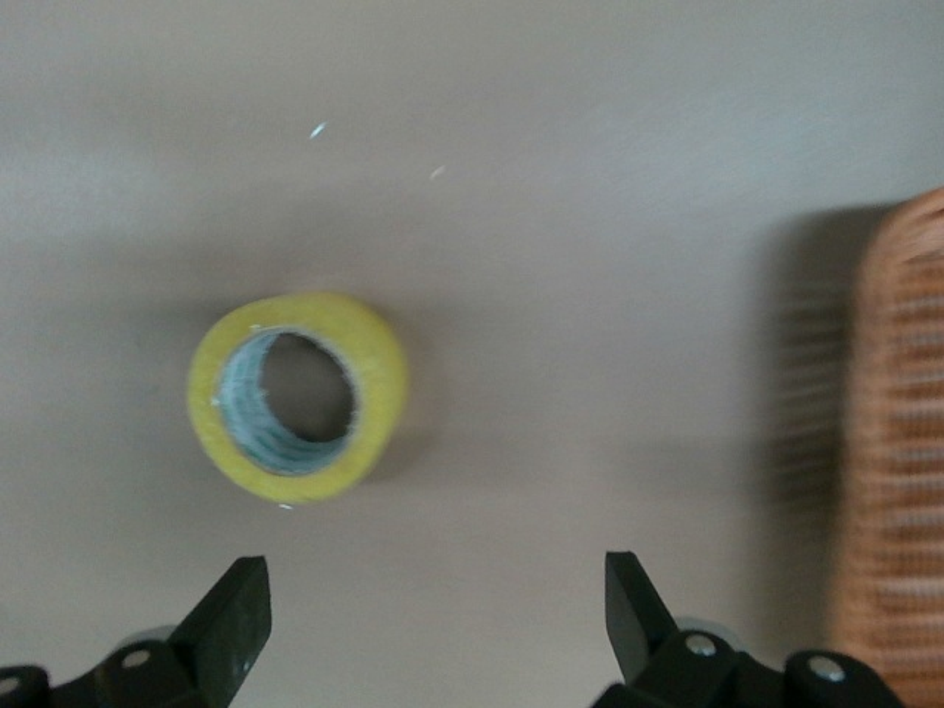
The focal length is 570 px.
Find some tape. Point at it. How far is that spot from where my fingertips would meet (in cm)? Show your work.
Where the fingertips would meet: at (438, 564), depth ~ 16.4 cm
Tape: at (283, 468), depth ~ 30.2 cm
Forward = object depth - fingertip depth = 30.2 - 16.4 = 13.8 cm
Right of the fingertips ~ -9.1 cm
Down from the fingertips ~ 0.0 cm
Distance = sqrt(forward**2 + right**2 + down**2) = sqrt(13.8**2 + (-9.1)**2 + 0.0**2) = 16.5 cm
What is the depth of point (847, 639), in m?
0.278
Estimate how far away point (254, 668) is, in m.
0.357
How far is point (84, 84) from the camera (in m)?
0.307
